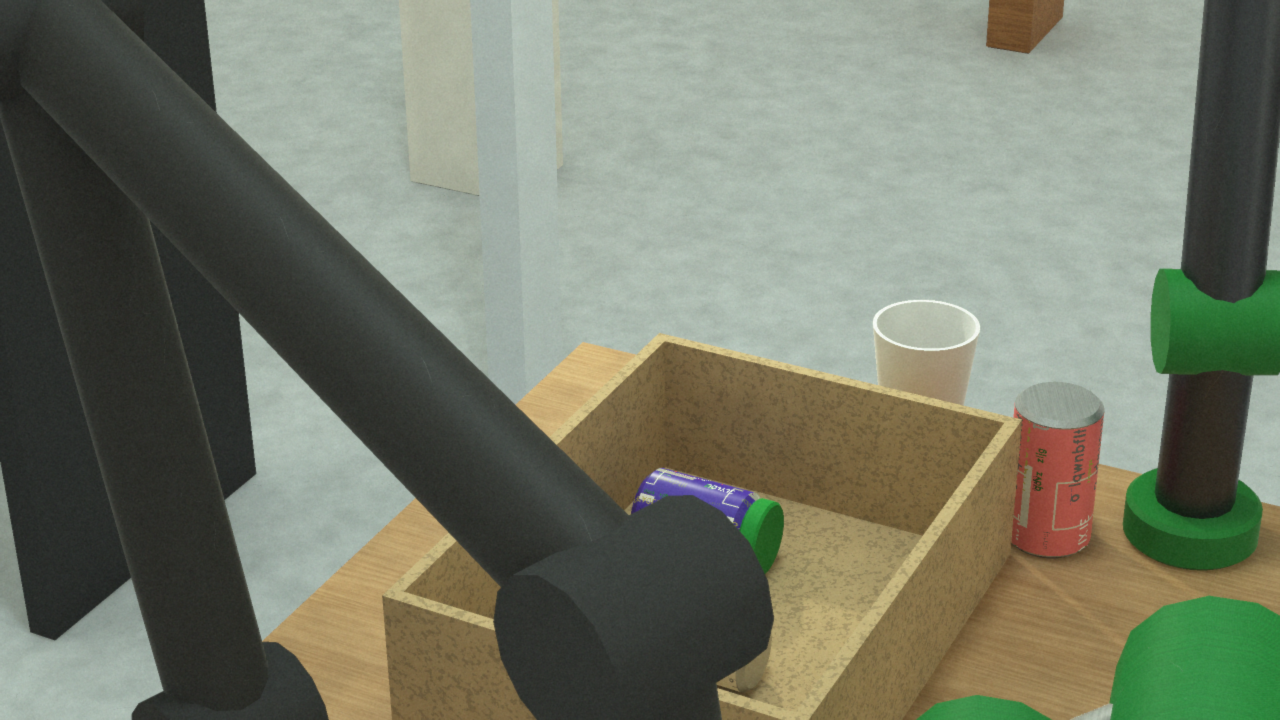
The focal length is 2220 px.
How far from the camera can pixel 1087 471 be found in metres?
1.66

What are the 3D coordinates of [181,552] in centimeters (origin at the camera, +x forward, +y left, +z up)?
(126.3, 26.1, -10.9)

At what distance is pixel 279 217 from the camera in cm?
106.0

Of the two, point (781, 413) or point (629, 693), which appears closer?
point (629, 693)

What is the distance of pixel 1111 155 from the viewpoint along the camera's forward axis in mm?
4485

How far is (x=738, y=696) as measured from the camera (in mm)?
1355

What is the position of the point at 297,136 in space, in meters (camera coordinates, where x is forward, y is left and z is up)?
(4.604, 0.710, 0.463)

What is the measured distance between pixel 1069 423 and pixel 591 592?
31.64 inches

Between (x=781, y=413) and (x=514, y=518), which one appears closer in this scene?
(x=514, y=518)

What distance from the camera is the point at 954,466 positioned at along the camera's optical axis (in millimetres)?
1673

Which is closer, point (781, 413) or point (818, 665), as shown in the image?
point (818, 665)

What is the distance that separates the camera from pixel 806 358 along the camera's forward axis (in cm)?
376.6

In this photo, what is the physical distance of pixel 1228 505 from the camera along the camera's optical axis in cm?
167.8

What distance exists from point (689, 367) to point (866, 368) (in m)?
2.02

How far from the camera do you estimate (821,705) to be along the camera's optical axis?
135.1 centimetres

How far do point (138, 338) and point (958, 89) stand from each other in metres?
3.74

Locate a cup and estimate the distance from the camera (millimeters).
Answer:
[926, 348], 1838 millimeters

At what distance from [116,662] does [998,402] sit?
1471 mm
